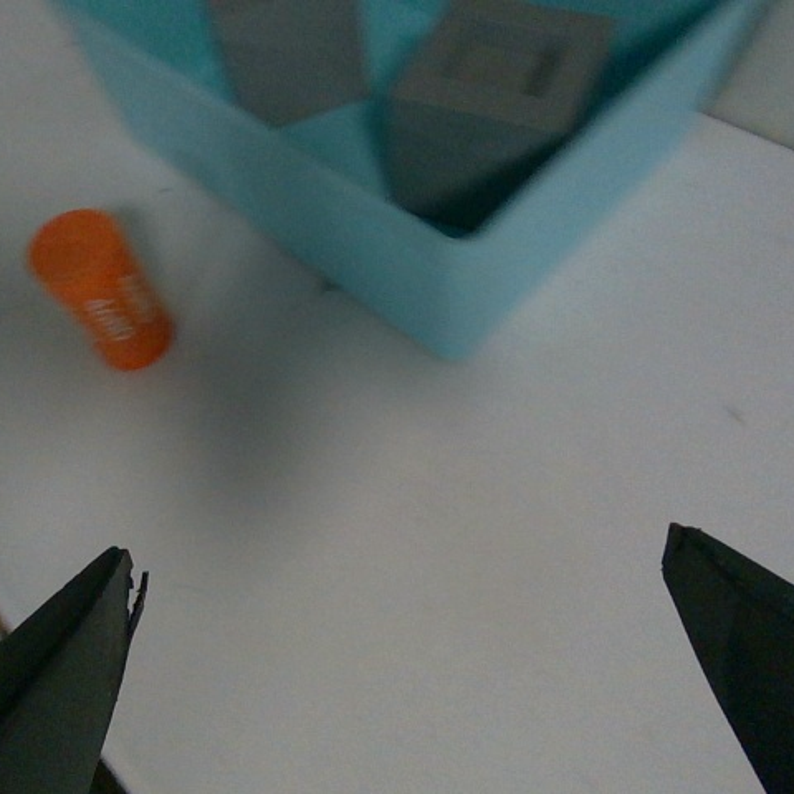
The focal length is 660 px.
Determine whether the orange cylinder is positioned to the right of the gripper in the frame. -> No
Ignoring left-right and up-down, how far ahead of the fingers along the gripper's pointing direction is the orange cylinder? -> It's 0.219 m.
